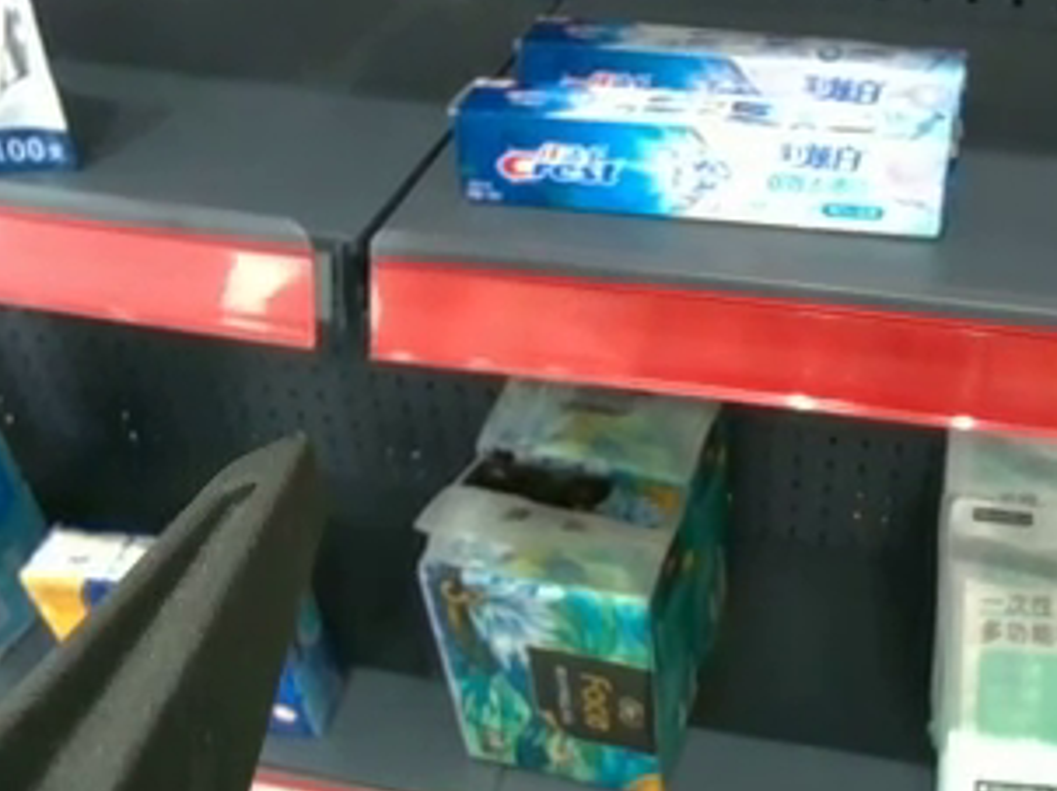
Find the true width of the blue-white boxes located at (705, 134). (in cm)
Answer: Approx. 4.7 cm
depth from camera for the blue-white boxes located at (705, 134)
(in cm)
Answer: Approx. 44.6 cm
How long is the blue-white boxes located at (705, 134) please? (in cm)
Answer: Approx. 19.5 cm
